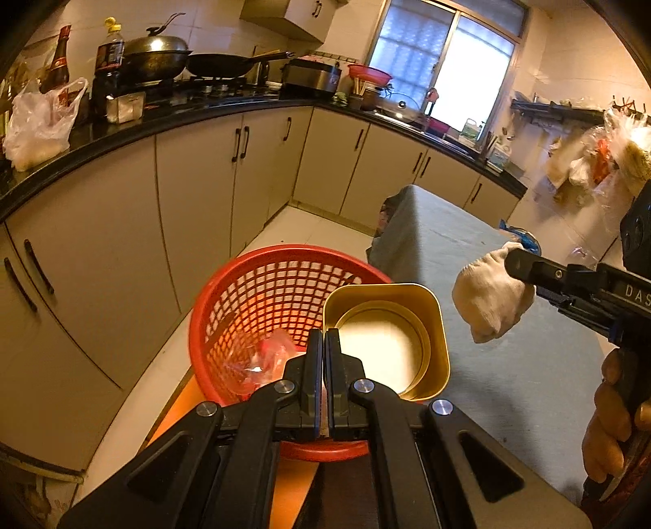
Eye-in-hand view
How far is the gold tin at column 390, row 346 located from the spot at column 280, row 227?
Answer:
~144.4 cm
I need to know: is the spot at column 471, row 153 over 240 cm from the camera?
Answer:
no
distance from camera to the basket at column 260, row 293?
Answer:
~26.3 cm
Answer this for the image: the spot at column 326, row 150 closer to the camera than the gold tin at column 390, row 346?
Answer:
no
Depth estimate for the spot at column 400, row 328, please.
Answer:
~14.4 cm
